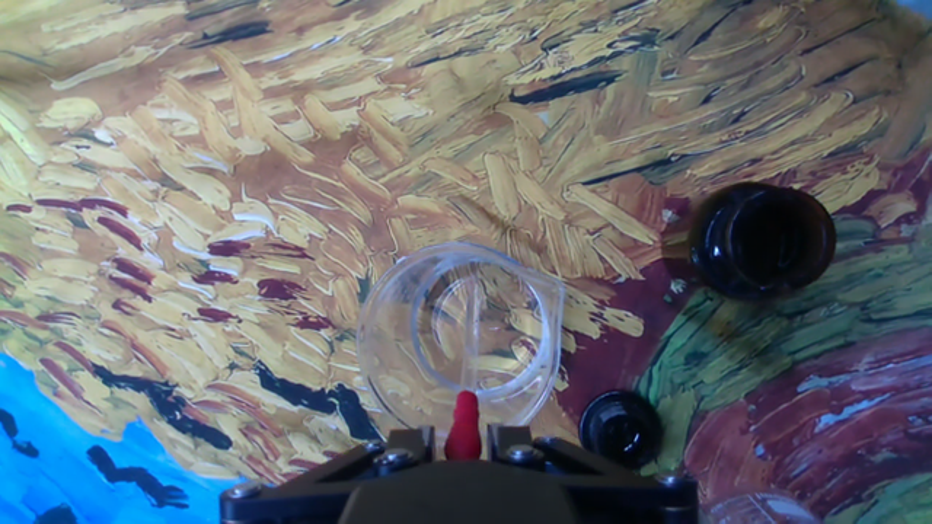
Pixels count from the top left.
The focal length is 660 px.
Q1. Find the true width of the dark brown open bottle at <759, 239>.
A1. 2.4 inches.

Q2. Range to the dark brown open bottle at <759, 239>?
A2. 10.7 inches.

